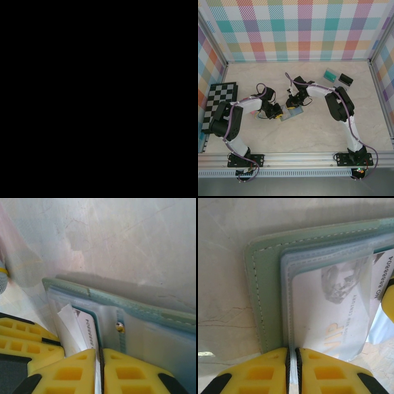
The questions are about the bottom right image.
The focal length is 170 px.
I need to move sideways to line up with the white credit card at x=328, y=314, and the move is 2 centimeters right.
